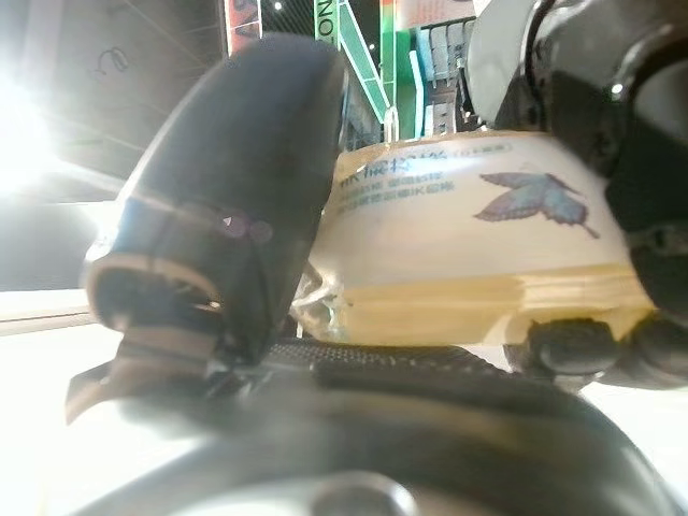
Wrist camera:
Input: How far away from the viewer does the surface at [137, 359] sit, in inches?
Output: 2.2
